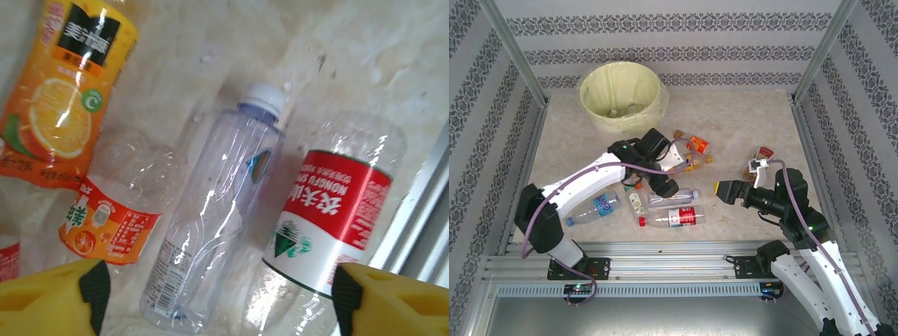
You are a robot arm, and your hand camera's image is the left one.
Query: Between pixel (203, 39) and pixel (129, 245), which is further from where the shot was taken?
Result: pixel (203, 39)
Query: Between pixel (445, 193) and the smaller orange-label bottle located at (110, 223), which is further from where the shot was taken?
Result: pixel (445, 193)
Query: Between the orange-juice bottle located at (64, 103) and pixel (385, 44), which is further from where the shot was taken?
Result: pixel (385, 44)
